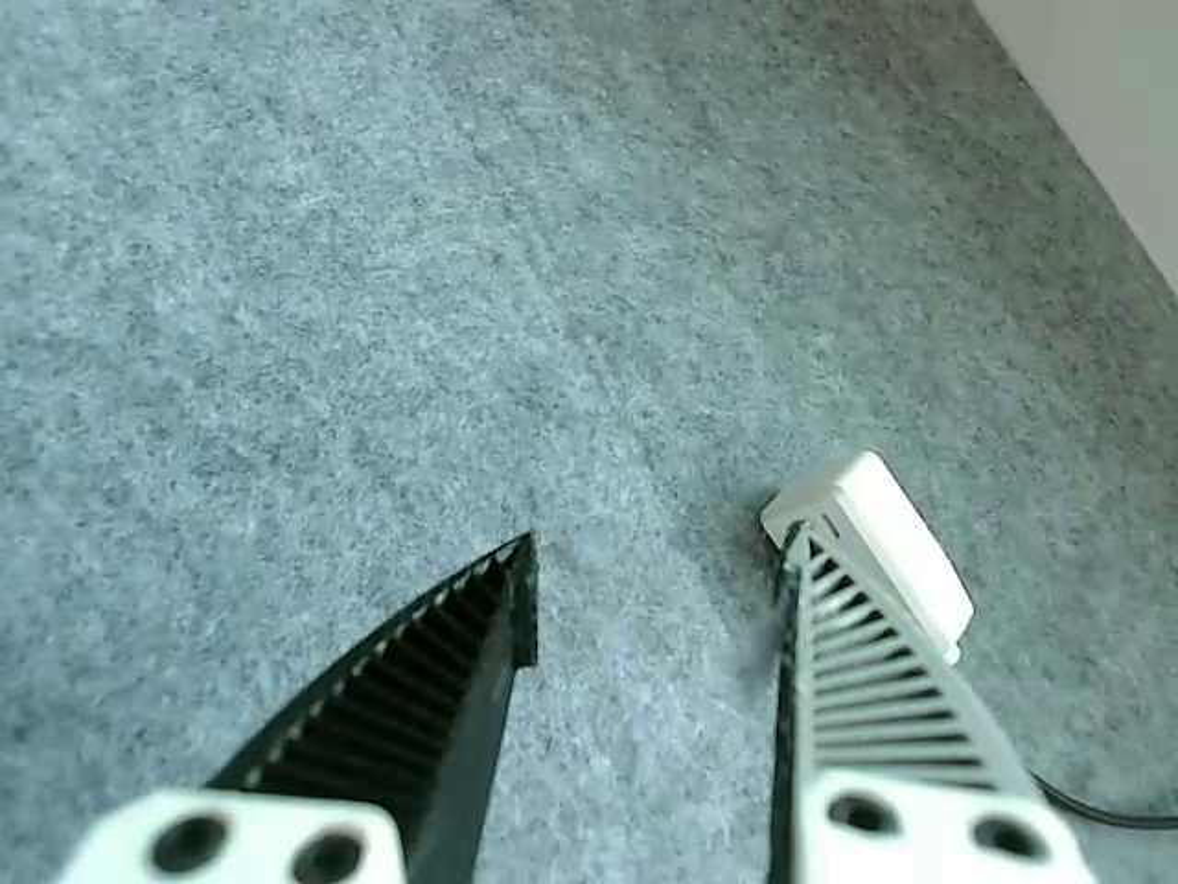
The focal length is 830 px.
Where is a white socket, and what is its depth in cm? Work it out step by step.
Location: (875, 542)
Edge pixels: (797, 480), (971, 598)
Size in pixels = √((971 - 797)² + (598 - 480)²) = 210 px
True size ≈ 5.0 cm
Distance from the camera = focal length × true size / size in pixels = 830 × 5.0 / 210 = 19.8 cm
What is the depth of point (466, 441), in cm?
19.7
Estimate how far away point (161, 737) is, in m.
0.148
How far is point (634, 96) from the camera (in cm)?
27.3
